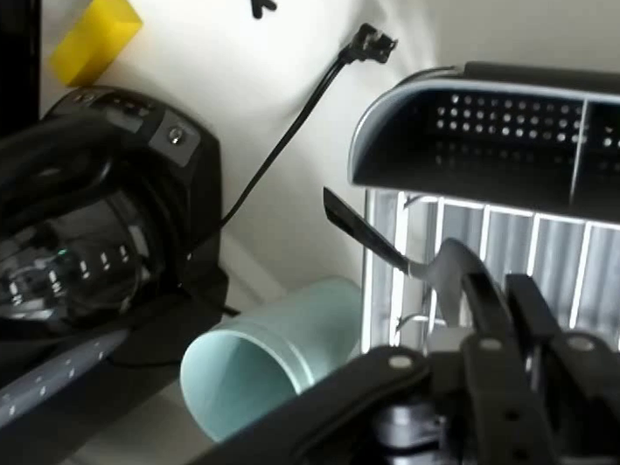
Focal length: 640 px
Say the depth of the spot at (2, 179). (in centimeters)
approx. 40.2 centimetres
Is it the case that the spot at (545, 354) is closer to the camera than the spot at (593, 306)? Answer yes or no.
yes
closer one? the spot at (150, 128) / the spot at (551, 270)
the spot at (551, 270)
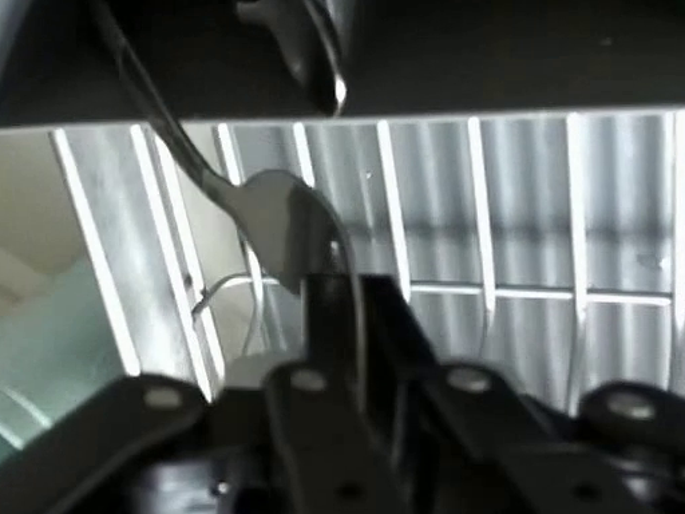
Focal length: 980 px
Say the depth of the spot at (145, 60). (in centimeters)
approx. 26.6 centimetres
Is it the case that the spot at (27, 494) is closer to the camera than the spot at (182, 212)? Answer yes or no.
yes
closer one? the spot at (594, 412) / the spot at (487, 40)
the spot at (594, 412)
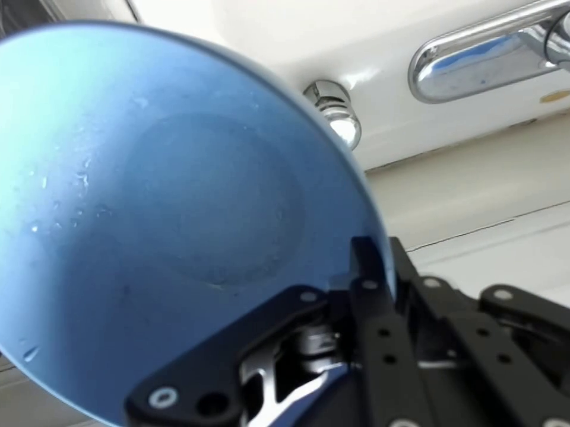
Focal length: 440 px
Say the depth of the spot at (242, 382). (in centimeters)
approx. 9.3 centimetres
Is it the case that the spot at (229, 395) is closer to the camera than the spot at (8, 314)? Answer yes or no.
yes
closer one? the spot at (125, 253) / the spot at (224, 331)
the spot at (224, 331)
